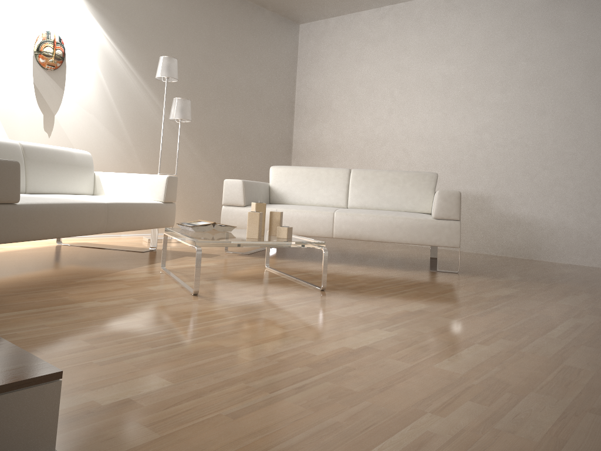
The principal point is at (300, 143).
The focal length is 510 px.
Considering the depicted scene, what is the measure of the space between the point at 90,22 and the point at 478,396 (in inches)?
176

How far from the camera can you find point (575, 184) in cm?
469

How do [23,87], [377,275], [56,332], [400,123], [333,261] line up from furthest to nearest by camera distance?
[400,123] > [23,87] > [333,261] > [377,275] > [56,332]

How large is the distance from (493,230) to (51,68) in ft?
14.3

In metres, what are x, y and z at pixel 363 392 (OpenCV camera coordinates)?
(0.16, 0.64, 1.31)

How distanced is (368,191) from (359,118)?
6.80 ft

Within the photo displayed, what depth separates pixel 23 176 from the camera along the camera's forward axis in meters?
3.28

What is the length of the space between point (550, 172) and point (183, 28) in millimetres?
3967

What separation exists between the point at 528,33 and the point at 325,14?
98.9 inches

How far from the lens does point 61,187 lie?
3.61 metres

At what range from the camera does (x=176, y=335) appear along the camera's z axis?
173 centimetres

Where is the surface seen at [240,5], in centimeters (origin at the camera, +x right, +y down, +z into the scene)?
(-72, -165, 618)

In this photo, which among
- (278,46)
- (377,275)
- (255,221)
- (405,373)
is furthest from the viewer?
(278,46)

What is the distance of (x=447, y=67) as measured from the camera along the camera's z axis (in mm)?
5608

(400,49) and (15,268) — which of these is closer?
(15,268)

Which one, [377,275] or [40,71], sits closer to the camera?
[377,275]

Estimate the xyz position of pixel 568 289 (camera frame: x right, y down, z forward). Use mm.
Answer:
(1653, 904, 3171)

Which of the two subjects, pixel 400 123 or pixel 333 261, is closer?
pixel 333 261

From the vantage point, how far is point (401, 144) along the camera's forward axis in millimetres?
5856

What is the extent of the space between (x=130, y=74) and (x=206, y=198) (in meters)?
1.59

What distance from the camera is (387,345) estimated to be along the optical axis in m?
1.75

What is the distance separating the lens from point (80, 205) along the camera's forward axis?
9.53 feet

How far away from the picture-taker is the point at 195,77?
563 centimetres
